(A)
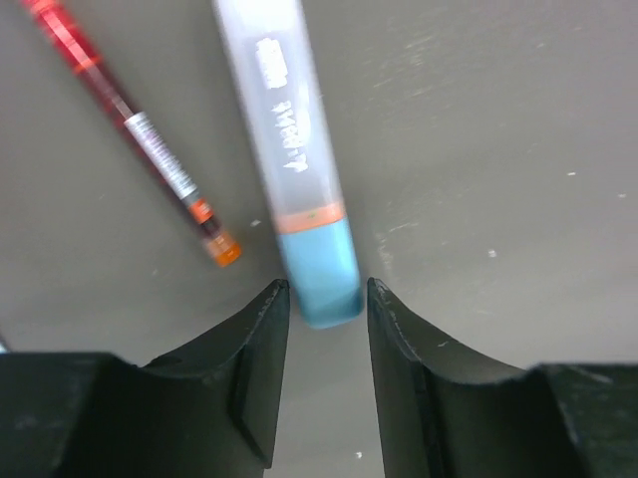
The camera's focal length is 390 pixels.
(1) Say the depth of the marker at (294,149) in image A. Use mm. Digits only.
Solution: 116
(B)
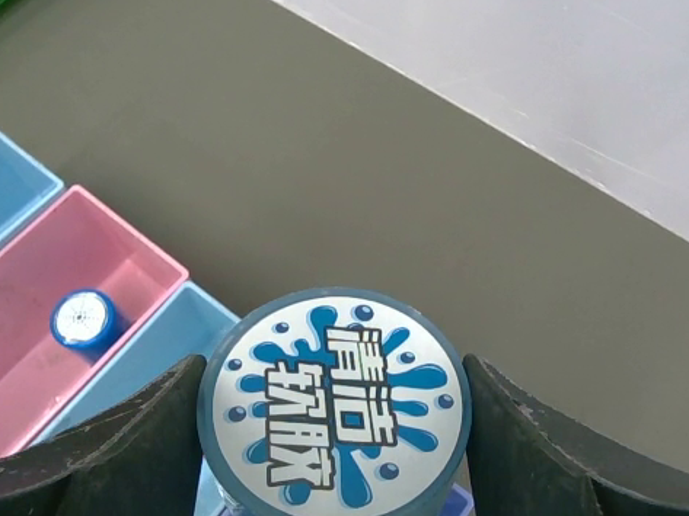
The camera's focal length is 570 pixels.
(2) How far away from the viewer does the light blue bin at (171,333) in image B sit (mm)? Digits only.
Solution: 260
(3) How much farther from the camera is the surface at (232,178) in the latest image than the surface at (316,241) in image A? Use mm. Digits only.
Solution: 224
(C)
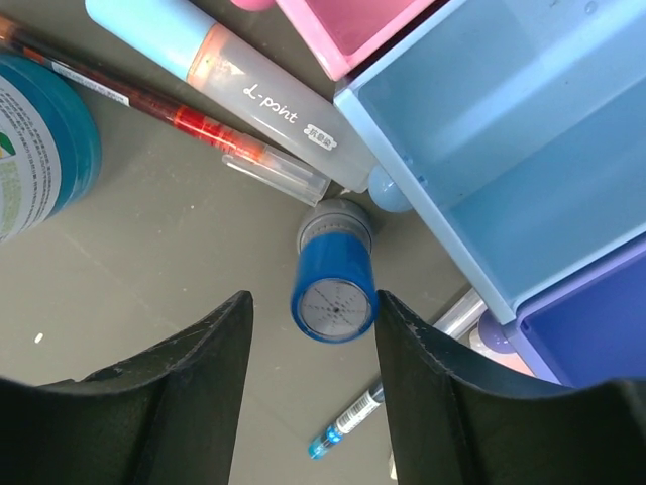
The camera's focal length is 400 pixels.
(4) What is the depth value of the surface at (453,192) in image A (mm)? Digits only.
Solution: 143
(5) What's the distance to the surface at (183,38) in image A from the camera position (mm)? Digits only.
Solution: 122
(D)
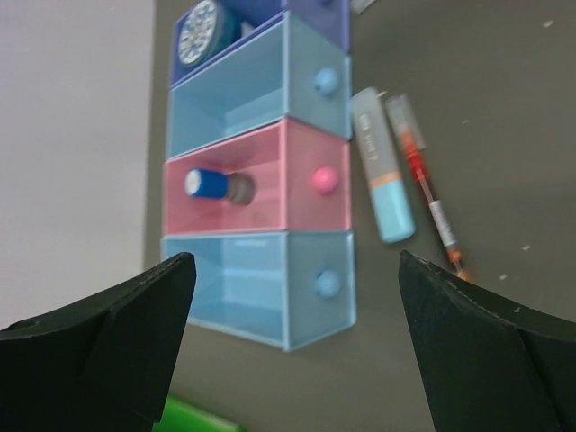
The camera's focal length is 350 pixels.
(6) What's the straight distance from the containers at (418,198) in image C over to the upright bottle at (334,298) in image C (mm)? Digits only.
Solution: 47
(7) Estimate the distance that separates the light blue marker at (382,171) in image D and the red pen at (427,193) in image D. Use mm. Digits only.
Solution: 34
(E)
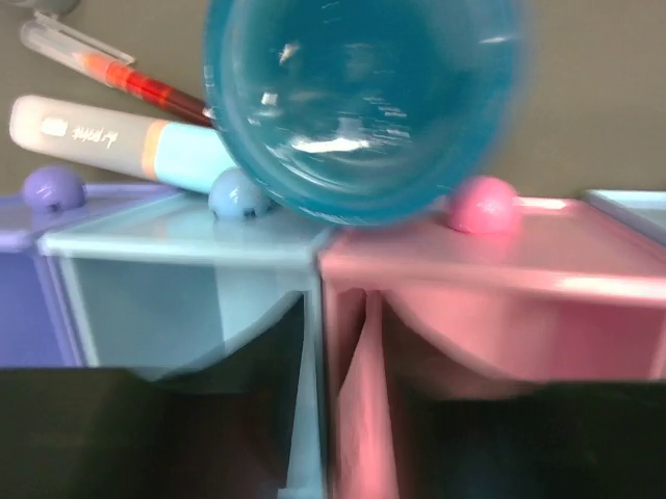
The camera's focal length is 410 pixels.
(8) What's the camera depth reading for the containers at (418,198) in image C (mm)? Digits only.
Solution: 93
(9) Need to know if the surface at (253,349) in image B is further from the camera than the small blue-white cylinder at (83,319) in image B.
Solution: No
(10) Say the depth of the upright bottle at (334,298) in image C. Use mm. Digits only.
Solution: 126
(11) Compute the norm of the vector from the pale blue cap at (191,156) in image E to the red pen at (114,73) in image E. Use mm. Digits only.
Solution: 49
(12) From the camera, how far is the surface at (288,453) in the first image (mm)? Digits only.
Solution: 190
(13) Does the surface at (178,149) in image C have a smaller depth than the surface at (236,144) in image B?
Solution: Yes
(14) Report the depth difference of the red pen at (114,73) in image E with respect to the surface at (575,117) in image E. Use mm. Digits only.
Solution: 25
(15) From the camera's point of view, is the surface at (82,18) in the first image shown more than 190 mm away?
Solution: No
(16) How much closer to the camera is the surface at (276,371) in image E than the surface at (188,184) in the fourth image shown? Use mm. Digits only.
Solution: 228
